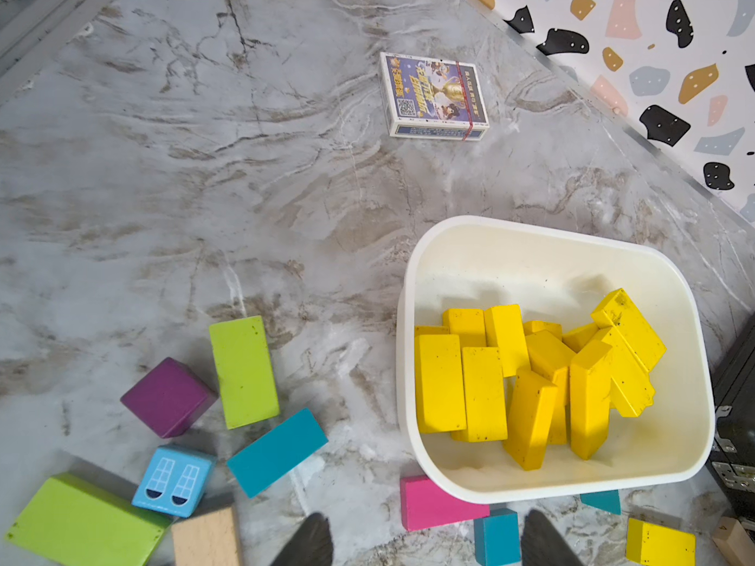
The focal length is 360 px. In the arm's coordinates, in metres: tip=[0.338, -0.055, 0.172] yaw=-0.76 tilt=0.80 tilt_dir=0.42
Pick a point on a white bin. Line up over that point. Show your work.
White bin: at (479, 261)
Going straight down, the gripper lands at: (341, 467)
Offset right in the image ≈ 0.091 m
Offset up in the image ≈ 0.136 m
Image right, in the arm's axes = (cos(yaw), sin(yaw)) = (cos(-0.76), sin(-0.76)) = (0.725, -0.689)
Image up, in the arm's axes = (-sin(yaw), cos(yaw)) = (0.689, 0.725)
Move = offset right · image right + offset up · image up = 0.091 · (0.725, -0.689) + 0.136 · (0.689, 0.725) = (0.160, 0.036) m
Target = tip + move = (0.338, -0.055) + (0.160, 0.036) = (0.498, -0.019) m
Length of the move = √(0.160² + 0.036²) = 0.164 m
Lined up before moving (within 0.02 m)? 0.164 ≥ 0.02, so no
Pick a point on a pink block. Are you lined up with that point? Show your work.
Pink block: at (432, 507)
Going straight down, the gripper lands at: (341, 467)
Offset right in the image ≈ 0.057 m
Offset up in the image ≈ -0.024 m
Image right, in the arm's axes = (cos(yaw), sin(yaw)) = (cos(-0.76), sin(-0.76)) = (0.725, -0.689)
Image up, in the arm's axes = (-sin(yaw), cos(yaw)) = (0.689, 0.725)
Move = offset right · image right + offset up · image up = 0.057 · (0.725, -0.689) + (-0.024) · (0.689, 0.725) = (0.025, -0.057) m
Target = tip + move = (0.338, -0.055) + (0.025, -0.057) = (0.363, -0.112) m
Length of the move = √(0.025² + (-0.057)²) = 0.062 m
Lined up (within 0.02 m)? 0.062 ≥ 0.02, so no
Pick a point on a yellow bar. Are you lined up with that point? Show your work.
Yellow bar: at (483, 367)
Going straight down, the gripper lands at: (341, 467)
Offset right in the image ≈ 0.086 m
Offset up in the image ≈ 0.059 m
Image right, in the arm's axes = (cos(yaw), sin(yaw)) = (cos(-0.76), sin(-0.76)) = (0.725, -0.689)
Image up, in the arm's axes = (-sin(yaw), cos(yaw)) = (0.689, 0.725)
Move = offset right · image right + offset up · image up = 0.086 · (0.725, -0.689) + 0.059 · (0.689, 0.725) = (0.103, -0.016) m
Target = tip + move = (0.338, -0.055) + (0.103, -0.016) = (0.441, -0.071) m
Length of the move = √(0.103² + (-0.016)²) = 0.104 m
Lined up (within 0.02 m)? 0.104 ≥ 0.02, so no
